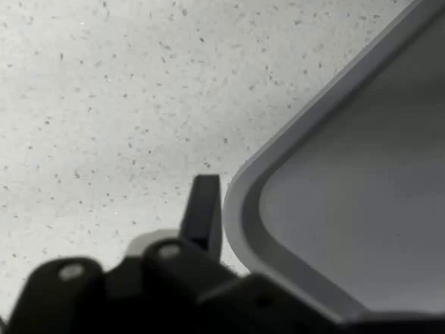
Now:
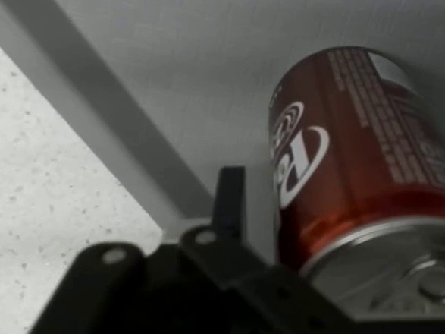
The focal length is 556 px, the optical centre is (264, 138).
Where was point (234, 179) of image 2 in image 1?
on the gripper
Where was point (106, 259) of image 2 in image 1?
on the gripper
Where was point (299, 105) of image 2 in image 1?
out of view
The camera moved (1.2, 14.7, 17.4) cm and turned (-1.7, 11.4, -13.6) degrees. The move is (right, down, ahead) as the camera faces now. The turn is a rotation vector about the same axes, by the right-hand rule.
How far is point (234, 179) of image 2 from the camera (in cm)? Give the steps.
Match in image 1: it moves with the camera, so can't triangulate
Depth ~ 15.1 cm
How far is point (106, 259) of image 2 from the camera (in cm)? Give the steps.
Match in image 1: it moves with the camera, so can't triangulate
Depth ~ 11.1 cm
